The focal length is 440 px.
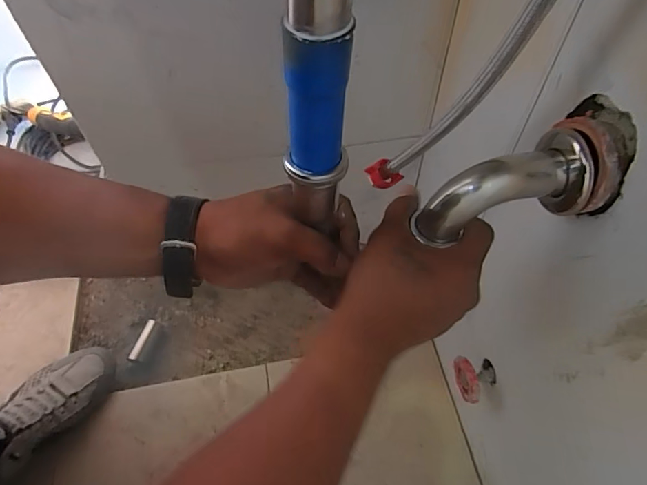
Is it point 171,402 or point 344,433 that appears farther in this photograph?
point 171,402

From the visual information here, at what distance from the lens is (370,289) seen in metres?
0.299

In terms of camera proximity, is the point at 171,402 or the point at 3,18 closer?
the point at 171,402

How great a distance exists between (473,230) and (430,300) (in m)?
0.067

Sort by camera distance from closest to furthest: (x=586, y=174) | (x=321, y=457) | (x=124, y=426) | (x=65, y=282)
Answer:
(x=321, y=457) < (x=586, y=174) < (x=124, y=426) < (x=65, y=282)

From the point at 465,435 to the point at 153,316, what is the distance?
0.526 m

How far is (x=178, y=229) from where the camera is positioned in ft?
0.990

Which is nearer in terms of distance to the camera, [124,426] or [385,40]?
[385,40]

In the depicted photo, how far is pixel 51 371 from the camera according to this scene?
0.634m

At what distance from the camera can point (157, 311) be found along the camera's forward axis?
0.758 m

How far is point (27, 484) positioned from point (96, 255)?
19.44 inches

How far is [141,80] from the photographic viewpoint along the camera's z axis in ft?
1.475

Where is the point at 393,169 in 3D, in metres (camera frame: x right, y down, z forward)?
(0.066, -0.069, 0.415)

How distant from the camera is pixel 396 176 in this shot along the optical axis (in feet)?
1.406

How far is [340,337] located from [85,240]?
17.9cm

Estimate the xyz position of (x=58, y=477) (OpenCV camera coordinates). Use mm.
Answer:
(-362, 321, 604)

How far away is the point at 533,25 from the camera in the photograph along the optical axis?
0.831 ft

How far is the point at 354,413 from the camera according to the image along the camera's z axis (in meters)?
0.277

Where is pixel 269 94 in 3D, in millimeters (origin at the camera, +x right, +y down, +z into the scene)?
(-59, -163, 487)

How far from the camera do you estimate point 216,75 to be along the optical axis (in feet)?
1.502

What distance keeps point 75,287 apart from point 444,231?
2.212 ft

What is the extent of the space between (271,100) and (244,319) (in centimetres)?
38.8

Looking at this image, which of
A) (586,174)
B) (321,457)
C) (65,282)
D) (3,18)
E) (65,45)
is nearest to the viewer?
(321,457)
